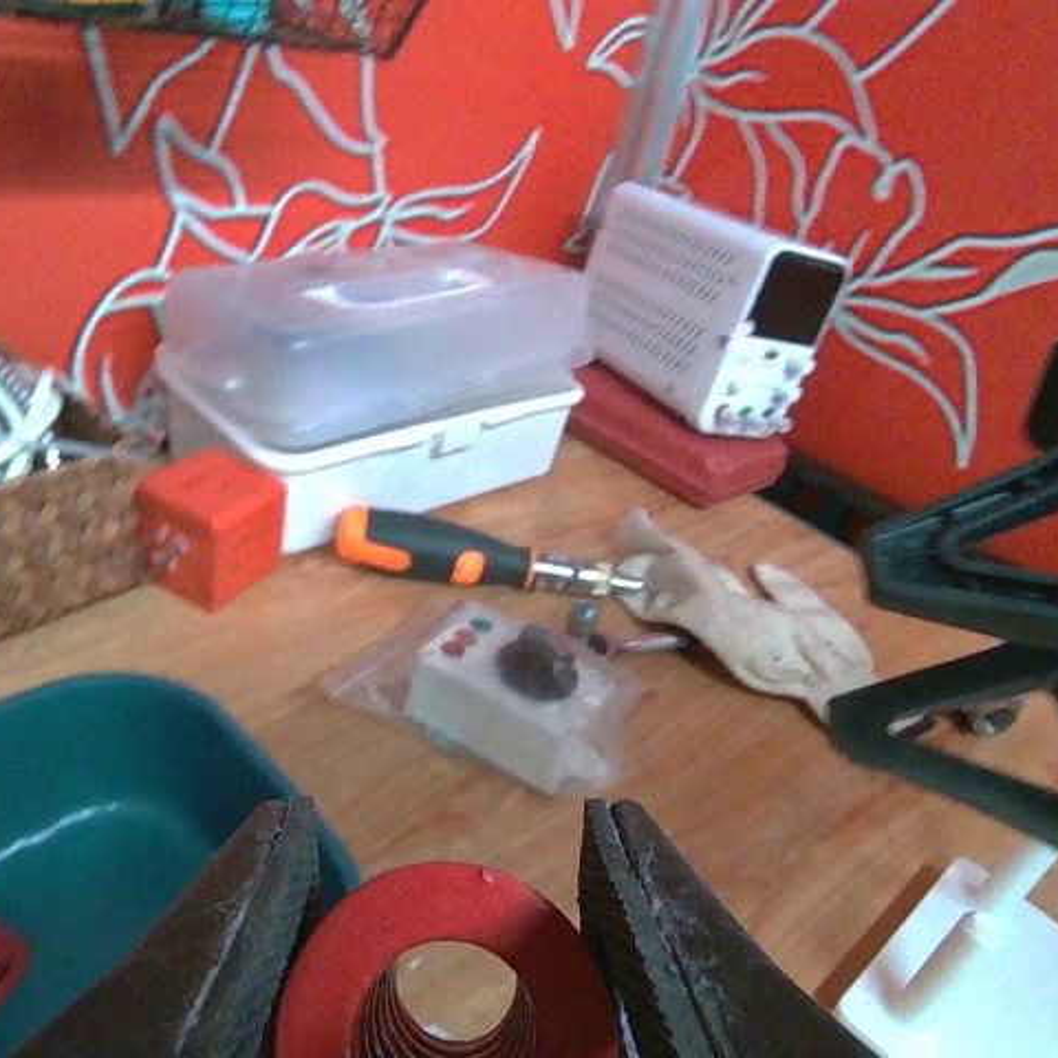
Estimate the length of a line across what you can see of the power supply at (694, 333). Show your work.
Real size ≈ 14.2 cm
Endpoints: (668, 406), (735, 219)
Apparent size = √((735 − 668)² + (406 − 219)²) = 199 px
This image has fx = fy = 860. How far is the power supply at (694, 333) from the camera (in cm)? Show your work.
Distance = focal length × real size ÷ apparent size = 860 × 14.2 ÷ 199 = 61.4 cm
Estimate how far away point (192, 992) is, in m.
0.055
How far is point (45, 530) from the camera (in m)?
0.393
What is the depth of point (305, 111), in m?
0.579
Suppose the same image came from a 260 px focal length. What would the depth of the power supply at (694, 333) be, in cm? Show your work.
Distance = focal length × real size ÷ apparent size = 260 × 14.2 ÷ 199 = 18.6 cm
